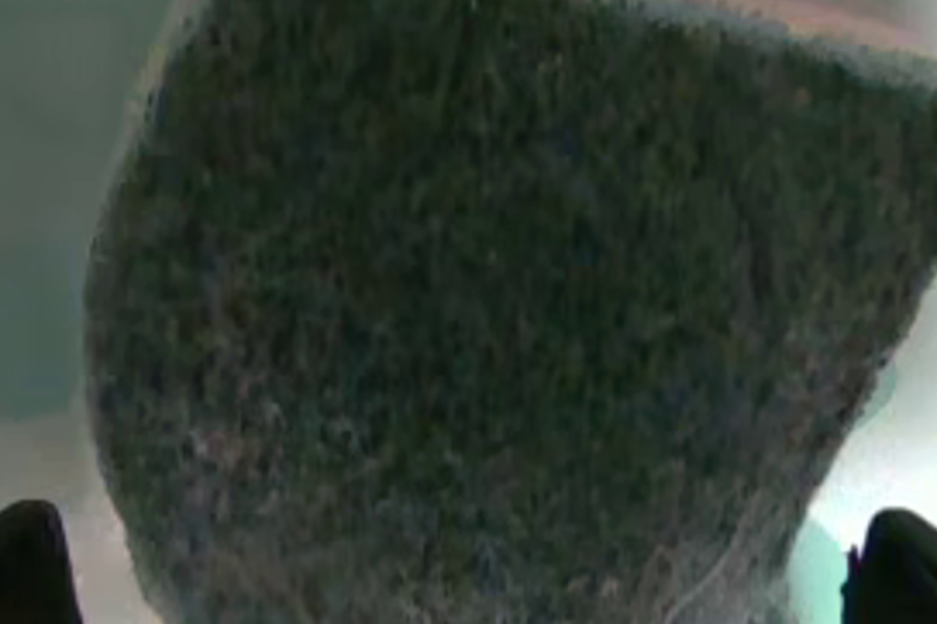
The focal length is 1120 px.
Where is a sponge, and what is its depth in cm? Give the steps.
Location: (490, 377)
Edge pixels: (89, 284), (818, 491)
Size in the image = sqrt((818 - 89)^2 + (491 - 284)^2) = 758 px
Physical size ≈ 5.9 cm
Distance = focal length * physical size / size in the image = 1120 * 5.9 / 758 = 8.7 cm
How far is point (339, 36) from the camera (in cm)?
7.6
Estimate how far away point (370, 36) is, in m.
0.076
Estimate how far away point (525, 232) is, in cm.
7.9
